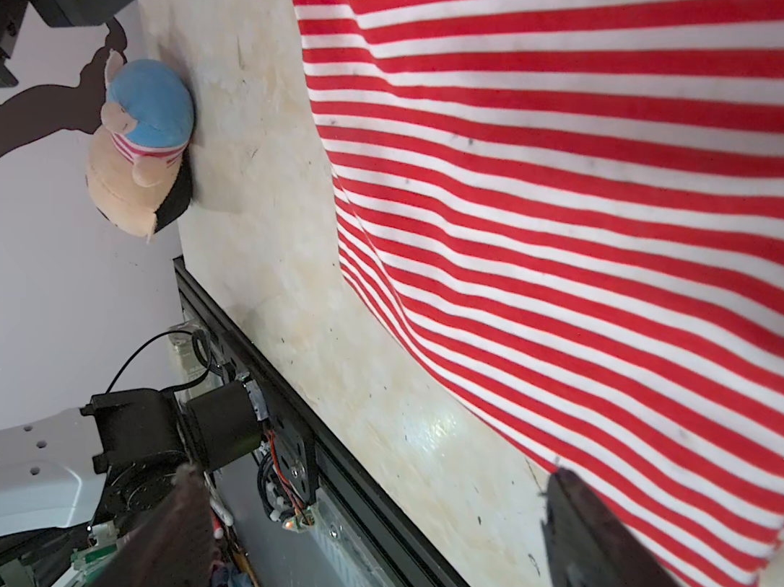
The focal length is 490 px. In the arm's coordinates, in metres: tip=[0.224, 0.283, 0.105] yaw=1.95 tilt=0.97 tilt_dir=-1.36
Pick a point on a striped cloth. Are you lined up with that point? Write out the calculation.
Striped cloth: at (686, 47)
Spot straight below the gripper: (634, 358)
Offset right in the image ≈ 0.001 m
Offset up in the image ≈ 0.080 m
Image right, in the arm's axes = (cos(yaw), sin(yaw)) = (cos(1.95), sin(1.95)) = (-0.370, 0.929)
Image up, in the arm's axes = (-sin(yaw), cos(yaw)) = (-0.929, -0.370)
Move = offset right × image right + offset up × image up = 0.001 × (-0.370, 0.929) + 0.080 × (-0.929, -0.370) = (-0.075, -0.029) m
New position = tip + move = (0.224, 0.283) + (-0.075, -0.029) = (0.149, 0.254) m
Length of the move = √((-0.075)² + (-0.029)²) = 0.080 m
Lined up (within 0.02 m)? 0.080 ≥ 0.02, so no
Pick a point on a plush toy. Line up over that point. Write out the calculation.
Plush toy: at (138, 143)
Spot straight below the gripper: (634, 358)
Offset right in the image ≈ -0.424 m
Offset up in the image ≈ 0.009 m
Image right, in the arm's axes = (cos(yaw), sin(yaw)) = (cos(1.95), sin(1.95)) = (-0.370, 0.929)
Image up, in the arm's axes = (-sin(yaw), cos(yaw)) = (-0.929, -0.370)
Move = offset right × image right + offset up × image up = -0.424 × (-0.370, 0.929) + 0.009 × (-0.929, -0.370) = (0.149, -0.397) m
New position = tip + move = (0.224, 0.283) + (0.149, -0.397) = (0.373, -0.114) m
Length of the move = √(0.149² + (-0.397)²) = 0.424 m
Lined up before moving (within 0.02 m)? 0.424 ≥ 0.02, so no
